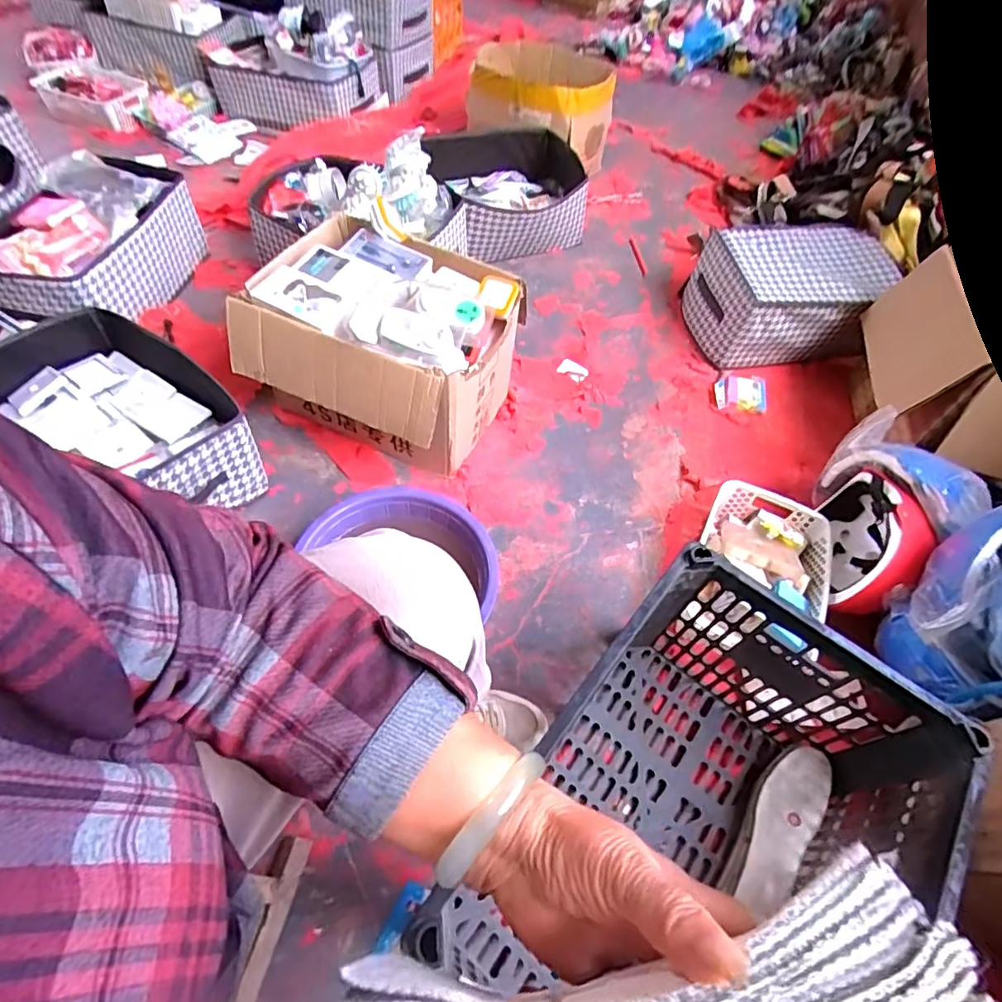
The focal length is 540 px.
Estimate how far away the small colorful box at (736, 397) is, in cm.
118.6
